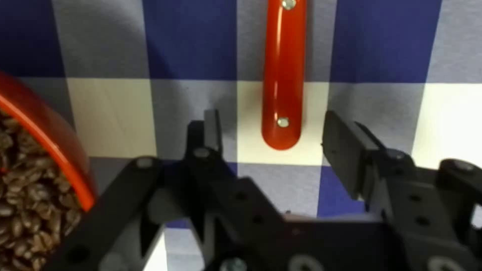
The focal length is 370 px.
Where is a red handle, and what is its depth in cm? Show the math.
Pixel: (282, 87)
Opposite edges: (266, 47), (304, 49)
Apparent size = √((304 − 266)² + (49 − 47)²) = 38 px
Physical size ≈ 1.6 cm
Depth = focal length × physical size / apparent size = 370 × 1.6 / 38 = 15.6 cm
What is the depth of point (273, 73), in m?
0.157
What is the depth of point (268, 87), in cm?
16.1
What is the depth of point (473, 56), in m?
0.155
